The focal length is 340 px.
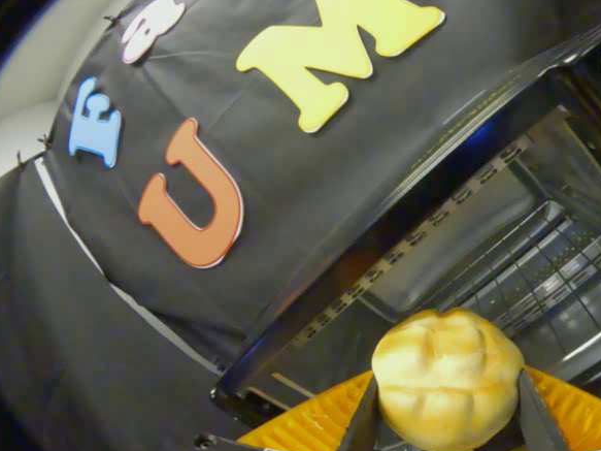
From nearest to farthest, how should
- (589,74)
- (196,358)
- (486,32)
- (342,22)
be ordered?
(589,74)
(486,32)
(342,22)
(196,358)

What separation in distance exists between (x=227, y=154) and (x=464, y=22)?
1.761ft

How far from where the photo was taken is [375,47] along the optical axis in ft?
1.696

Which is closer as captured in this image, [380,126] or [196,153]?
[380,126]

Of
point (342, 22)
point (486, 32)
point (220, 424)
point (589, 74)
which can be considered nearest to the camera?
point (589, 74)

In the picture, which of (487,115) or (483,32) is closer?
(487,115)

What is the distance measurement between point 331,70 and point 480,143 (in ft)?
1.769

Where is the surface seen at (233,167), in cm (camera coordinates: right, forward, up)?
(-14.9, 68.2, 13.3)

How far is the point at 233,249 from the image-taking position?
0.730 meters

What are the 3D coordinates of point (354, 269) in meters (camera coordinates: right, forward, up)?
(0.022, 0.137, -0.021)

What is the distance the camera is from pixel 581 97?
83 mm

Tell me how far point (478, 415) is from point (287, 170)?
0.583m

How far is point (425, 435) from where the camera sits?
0.095 meters

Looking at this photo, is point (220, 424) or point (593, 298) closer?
point (593, 298)

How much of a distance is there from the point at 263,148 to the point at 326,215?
0.198 m

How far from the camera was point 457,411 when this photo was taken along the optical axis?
9.2 centimetres

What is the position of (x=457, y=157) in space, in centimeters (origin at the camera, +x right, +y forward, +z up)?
(5.6, 11.0, 3.0)

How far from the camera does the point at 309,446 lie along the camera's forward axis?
0.080 meters

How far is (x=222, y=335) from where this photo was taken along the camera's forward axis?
84.4 cm

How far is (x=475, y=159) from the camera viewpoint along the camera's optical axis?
107 mm

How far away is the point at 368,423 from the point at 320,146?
0.552 m

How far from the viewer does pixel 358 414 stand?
98 mm

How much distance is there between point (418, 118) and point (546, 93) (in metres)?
0.461
